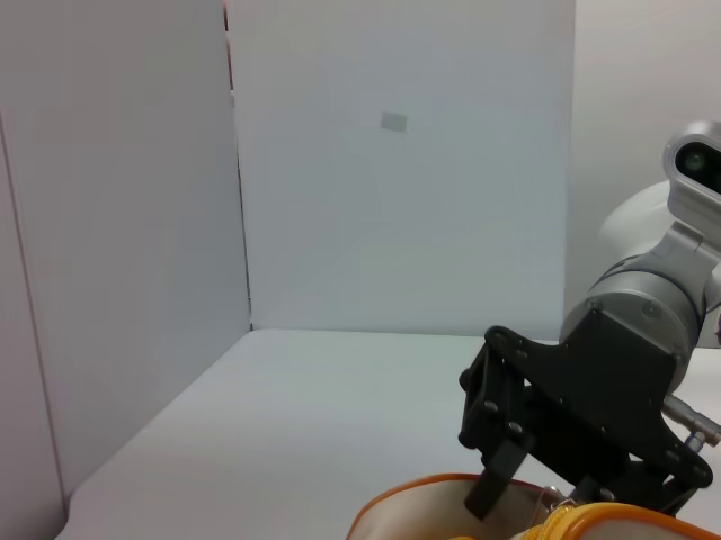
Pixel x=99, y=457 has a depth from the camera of 0.579 metres.
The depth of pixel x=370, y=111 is 0.821 metres.
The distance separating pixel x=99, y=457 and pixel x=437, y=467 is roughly 0.281 metres.
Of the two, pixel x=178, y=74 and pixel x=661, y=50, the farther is pixel x=661, y=50.
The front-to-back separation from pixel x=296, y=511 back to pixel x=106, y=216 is 0.086 metres.
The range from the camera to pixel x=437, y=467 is 0.556 metres.
